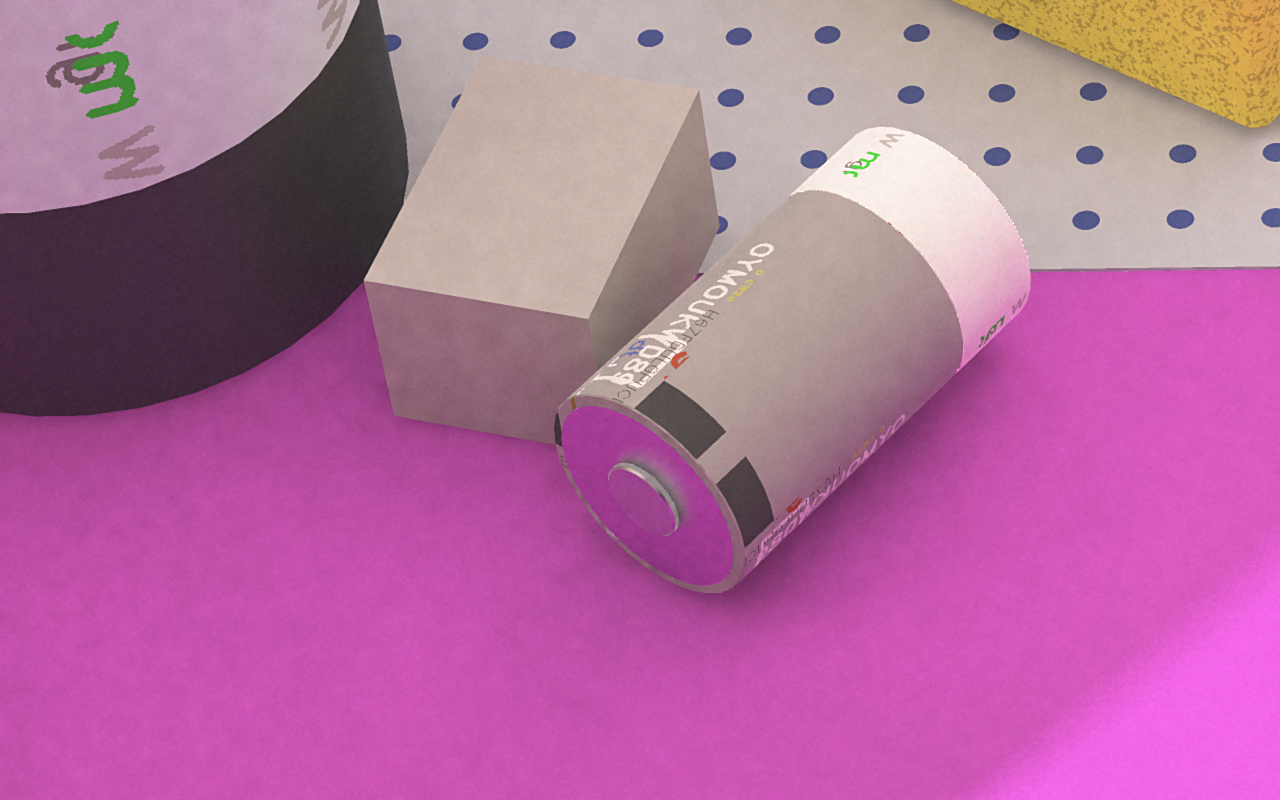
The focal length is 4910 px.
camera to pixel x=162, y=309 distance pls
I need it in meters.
Maybe 0.677 meters.

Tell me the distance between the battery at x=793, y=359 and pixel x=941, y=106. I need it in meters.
roughly 0.086 meters

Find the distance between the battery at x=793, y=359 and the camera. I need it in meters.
It's about 0.638 meters away.

